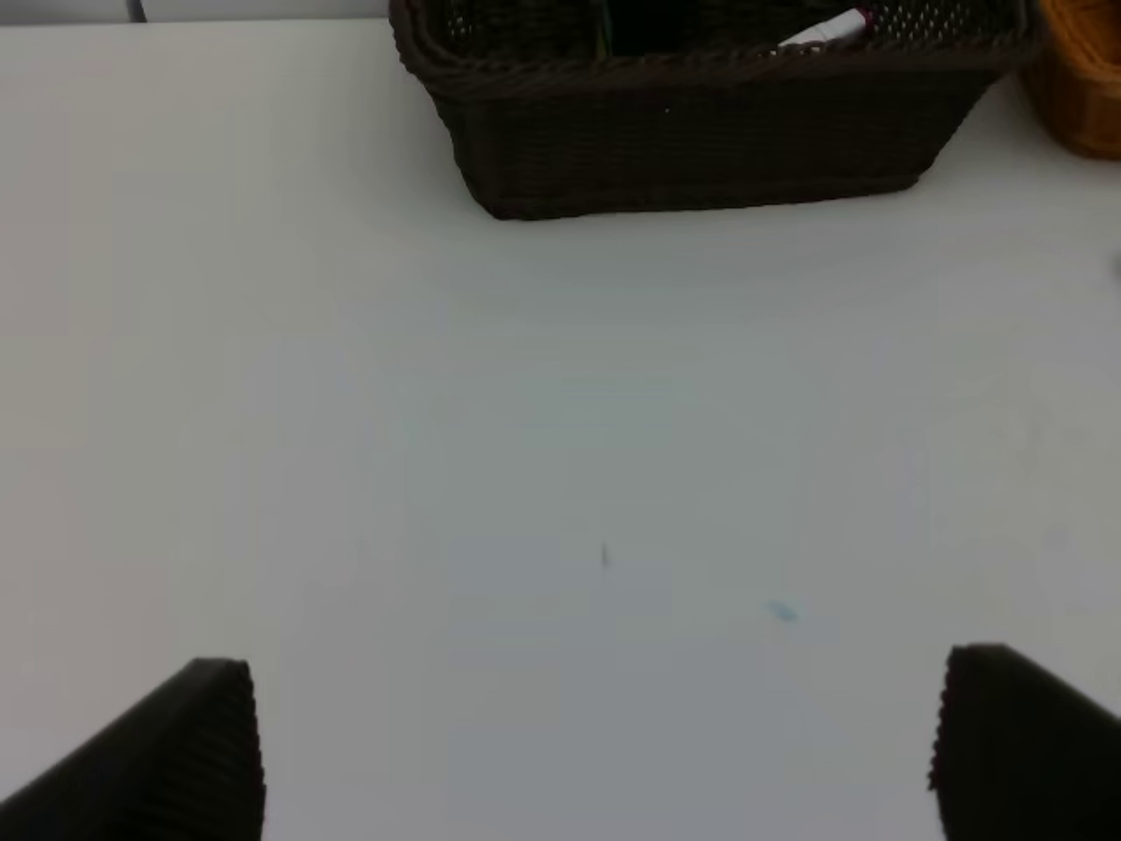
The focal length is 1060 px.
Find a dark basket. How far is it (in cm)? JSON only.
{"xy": [701, 121], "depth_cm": 48.4}
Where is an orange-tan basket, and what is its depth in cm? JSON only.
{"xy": [1090, 69], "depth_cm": 53.1}
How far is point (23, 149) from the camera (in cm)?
54.7
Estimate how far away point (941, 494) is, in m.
0.46
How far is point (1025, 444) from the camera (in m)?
0.48
